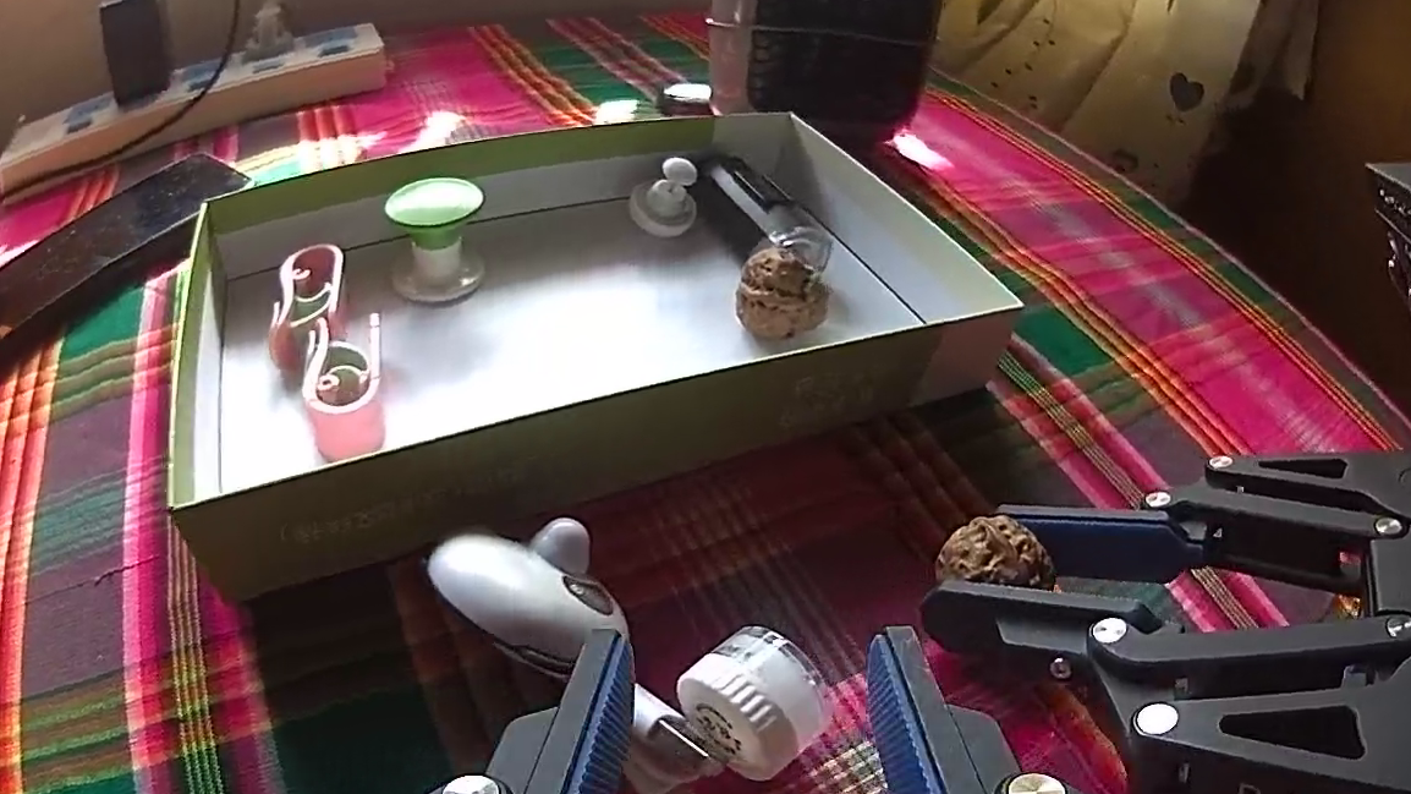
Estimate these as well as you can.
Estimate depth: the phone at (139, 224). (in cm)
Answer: 22.9 cm
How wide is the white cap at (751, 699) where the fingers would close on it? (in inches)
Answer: 1.0 in
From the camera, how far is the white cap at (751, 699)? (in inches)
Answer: 5.3 in
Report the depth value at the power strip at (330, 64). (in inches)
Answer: 13.2 in
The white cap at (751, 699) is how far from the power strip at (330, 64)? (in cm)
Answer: 40.9 cm
